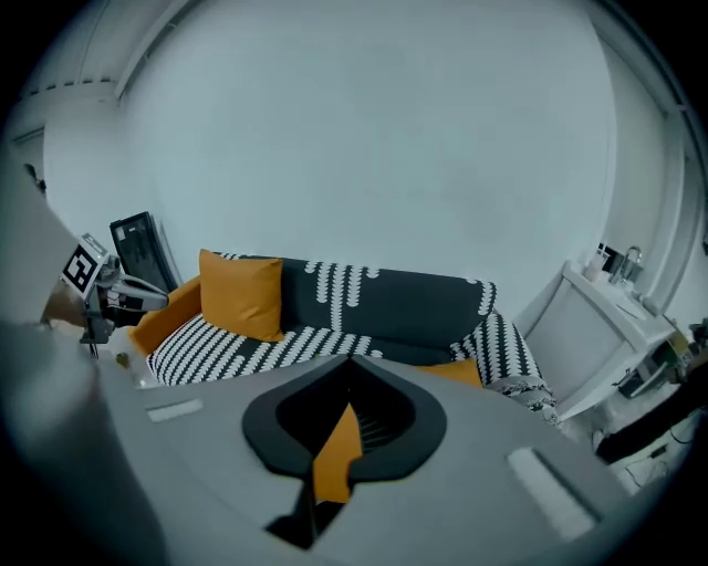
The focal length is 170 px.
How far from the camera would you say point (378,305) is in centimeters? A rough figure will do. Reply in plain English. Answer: Point (378,305) is at a depth of 64 cm.
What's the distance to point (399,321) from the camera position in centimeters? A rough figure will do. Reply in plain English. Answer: Point (399,321) sits 64 cm from the camera.
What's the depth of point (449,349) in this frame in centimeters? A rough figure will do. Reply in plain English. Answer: In camera coordinates, point (449,349) has a depth of 63 cm.
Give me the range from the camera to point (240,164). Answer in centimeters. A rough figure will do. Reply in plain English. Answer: The estimated depth of point (240,164) from the camera is 56 cm.
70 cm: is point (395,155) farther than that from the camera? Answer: no
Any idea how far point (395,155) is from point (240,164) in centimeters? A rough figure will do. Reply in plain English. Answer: The estimated distance from point (240,164) to point (395,155) is 64 cm.
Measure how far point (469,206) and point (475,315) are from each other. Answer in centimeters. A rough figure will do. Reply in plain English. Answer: Point (475,315) lies at a distance from point (469,206) of about 40 cm.
